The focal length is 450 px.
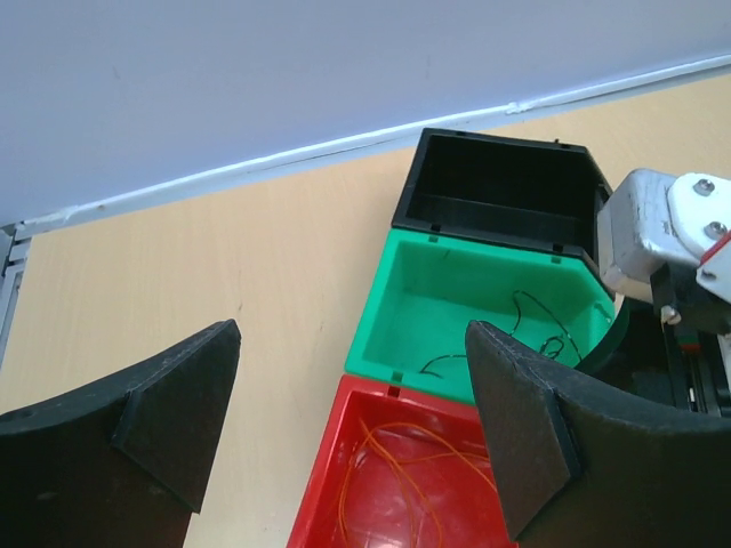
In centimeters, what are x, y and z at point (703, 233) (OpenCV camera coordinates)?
(10.2, -1.4, 13.5)

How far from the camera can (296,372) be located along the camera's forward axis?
0.370 meters

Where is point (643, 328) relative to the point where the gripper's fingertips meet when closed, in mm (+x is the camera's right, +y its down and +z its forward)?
(126, 5, 44)

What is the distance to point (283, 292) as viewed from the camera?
414 millimetres

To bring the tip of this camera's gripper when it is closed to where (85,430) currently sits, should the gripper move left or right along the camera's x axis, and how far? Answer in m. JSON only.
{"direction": "left", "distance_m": 0.040}

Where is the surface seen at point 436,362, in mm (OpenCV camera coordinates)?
(55, 66, 362)

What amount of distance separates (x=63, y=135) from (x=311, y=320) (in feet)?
1.031

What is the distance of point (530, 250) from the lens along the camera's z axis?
34.0 cm

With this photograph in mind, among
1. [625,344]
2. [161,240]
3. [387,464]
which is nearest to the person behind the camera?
[625,344]

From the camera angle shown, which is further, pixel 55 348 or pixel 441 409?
pixel 55 348

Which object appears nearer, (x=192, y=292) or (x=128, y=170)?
(x=192, y=292)

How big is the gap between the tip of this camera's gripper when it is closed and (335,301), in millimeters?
256

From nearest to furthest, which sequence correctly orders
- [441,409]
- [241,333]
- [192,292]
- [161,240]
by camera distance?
[441,409] < [241,333] < [192,292] < [161,240]

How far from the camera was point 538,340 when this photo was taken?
366 millimetres

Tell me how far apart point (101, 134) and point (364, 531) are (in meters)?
0.443

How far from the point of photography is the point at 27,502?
0.199 feet

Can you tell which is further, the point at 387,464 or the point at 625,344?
the point at 387,464

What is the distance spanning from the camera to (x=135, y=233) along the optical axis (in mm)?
471

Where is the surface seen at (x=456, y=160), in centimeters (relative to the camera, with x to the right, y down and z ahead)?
(8.2, -11.3, 41.9)

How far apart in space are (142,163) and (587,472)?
1.749 feet

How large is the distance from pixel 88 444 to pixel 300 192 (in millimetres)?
429

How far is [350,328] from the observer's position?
1.274 ft

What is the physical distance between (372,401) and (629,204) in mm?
194

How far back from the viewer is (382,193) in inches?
18.59

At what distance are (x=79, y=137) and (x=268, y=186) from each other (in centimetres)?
19.3

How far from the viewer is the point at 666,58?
1.783ft

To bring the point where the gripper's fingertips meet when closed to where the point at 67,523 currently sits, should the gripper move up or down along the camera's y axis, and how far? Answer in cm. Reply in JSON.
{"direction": "down", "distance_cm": 2.2}
